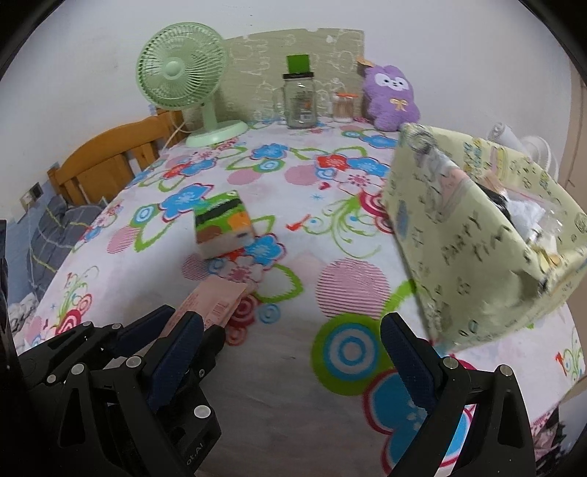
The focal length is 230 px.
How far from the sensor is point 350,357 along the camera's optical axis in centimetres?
12.8

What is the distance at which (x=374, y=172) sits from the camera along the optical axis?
0.955 ft

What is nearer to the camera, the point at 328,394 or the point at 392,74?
the point at 328,394

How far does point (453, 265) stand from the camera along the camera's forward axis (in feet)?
0.321

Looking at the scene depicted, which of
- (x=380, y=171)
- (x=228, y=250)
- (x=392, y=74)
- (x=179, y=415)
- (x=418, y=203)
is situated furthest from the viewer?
(x=392, y=74)

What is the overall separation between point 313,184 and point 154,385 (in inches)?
10.46

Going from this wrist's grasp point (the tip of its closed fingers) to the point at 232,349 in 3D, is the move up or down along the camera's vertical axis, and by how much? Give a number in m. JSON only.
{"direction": "down", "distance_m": 0.029}

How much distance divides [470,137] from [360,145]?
0.827ft

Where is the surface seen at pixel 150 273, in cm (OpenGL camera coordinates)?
(-14.0, -2.2, -19.4)

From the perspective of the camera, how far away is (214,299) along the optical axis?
15.3 centimetres

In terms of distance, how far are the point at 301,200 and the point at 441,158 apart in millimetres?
169

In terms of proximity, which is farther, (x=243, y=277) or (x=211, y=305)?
(x=243, y=277)

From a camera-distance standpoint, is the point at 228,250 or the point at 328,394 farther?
the point at 228,250

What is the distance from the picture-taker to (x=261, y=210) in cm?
24.5

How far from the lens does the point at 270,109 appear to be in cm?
56.1

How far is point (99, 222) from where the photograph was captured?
289 millimetres

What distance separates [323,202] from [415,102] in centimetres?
56.4

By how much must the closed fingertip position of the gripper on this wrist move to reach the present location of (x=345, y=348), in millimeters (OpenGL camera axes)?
(33, -25, -3)

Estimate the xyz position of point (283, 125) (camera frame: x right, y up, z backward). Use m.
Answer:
(-0.020, 0.324, -0.516)

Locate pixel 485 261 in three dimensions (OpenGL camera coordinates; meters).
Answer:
(0.084, -0.004, -0.071)

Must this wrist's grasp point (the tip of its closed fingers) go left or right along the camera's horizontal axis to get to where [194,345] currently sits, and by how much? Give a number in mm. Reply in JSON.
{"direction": "left", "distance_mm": 48}

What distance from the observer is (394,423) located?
9.2 cm

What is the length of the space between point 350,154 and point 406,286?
262mm

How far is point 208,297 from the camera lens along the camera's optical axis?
15.5cm

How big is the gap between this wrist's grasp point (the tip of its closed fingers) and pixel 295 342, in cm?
2.4

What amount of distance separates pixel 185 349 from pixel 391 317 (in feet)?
0.327

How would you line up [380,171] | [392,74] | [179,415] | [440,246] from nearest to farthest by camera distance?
[179,415] < [440,246] < [380,171] < [392,74]
